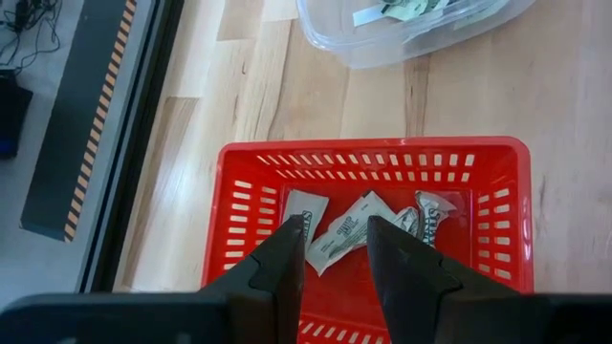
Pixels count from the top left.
Operator: Does moving the red basket @ [497, 206] to the image centre require increasing its x-coordinate?
Robot: no
Operator: Is the red basket @ [497, 206] closer to the image's left edge than to its right edge?
Robot: no
